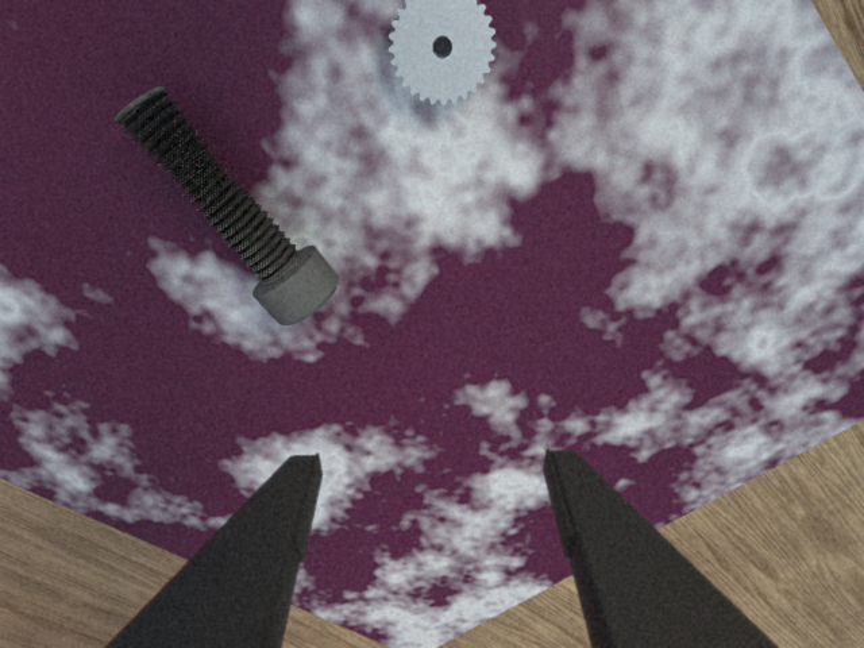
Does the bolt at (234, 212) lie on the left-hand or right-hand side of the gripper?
left

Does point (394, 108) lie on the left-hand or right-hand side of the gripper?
left

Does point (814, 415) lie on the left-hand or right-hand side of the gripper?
right

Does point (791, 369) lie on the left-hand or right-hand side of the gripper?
right

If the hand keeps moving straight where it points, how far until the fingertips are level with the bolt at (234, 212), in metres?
0.101

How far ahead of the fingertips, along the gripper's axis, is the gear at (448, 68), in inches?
4.3

